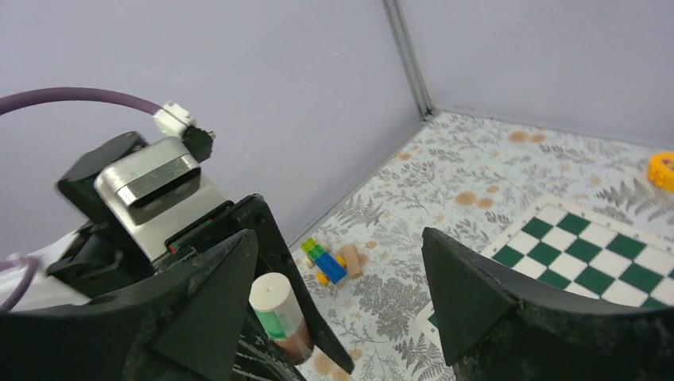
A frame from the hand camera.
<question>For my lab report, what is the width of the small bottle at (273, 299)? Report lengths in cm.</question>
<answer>2.2 centimetres</answer>
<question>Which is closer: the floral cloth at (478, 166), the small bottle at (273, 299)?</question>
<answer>the small bottle</answer>
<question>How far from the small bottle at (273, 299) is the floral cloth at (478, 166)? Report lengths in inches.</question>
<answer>25.9 inches</answer>
